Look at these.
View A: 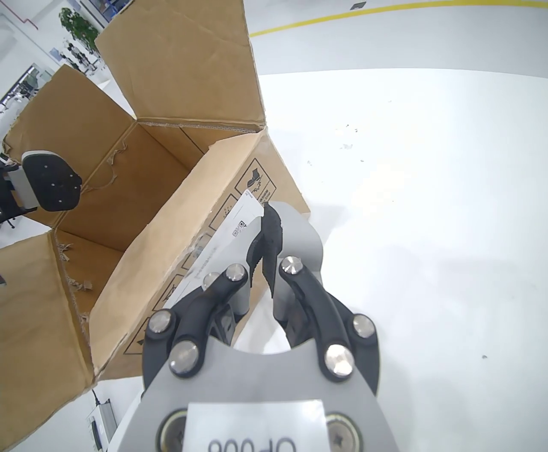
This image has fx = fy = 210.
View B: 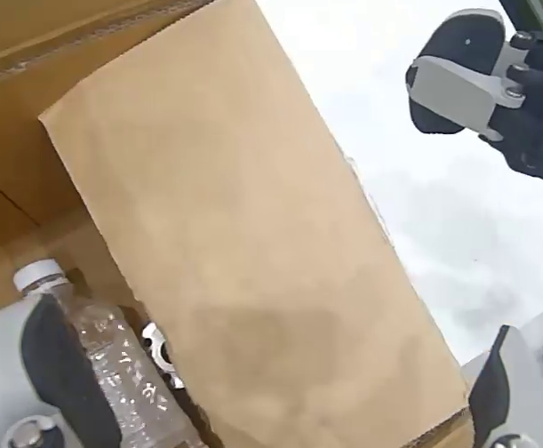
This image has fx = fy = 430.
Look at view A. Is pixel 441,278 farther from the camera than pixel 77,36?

no

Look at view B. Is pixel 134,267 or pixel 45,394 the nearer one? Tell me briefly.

Pixel 45,394, I think.

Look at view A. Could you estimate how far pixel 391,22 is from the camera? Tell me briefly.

About 139 cm.

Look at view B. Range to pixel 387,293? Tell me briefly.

Depth: 19 cm.

